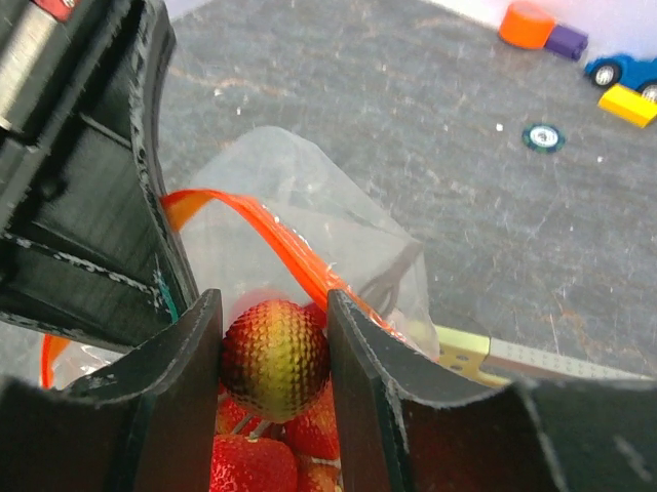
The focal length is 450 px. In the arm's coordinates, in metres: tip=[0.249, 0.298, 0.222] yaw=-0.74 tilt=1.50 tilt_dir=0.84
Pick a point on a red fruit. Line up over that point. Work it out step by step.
Red fruit: pixel (275, 343)
Going straight down, the gripper lands at: (303, 437)
Error right in the picture ≈ 0.000 m
Error up in the picture ≈ -0.021 m (measured in the arm's xy plane; from this camera angle, the point appears above the landing spot)
Picture right, in the arm's axes = (cos(yaw), sin(yaw)) = (cos(-0.74), sin(-0.74)) = (0.738, -0.674)
Picture up, in the arm's axes = (-sin(yaw), cos(yaw)) = (0.674, 0.738)
Move = error right × picture right + error up × picture up = 0.000 × (0.738, -0.674) + (-0.021) × (0.674, 0.738) = (-0.014, -0.015) m
New position = tip + move = (0.249, 0.298) + (-0.014, -0.015) = (0.235, 0.283) m
Length of the move = √((-0.014)² + (-0.015)²) = 0.021 m
Lined up before moving (within 0.02 m)? 0.021 ≥ 0.02, so no
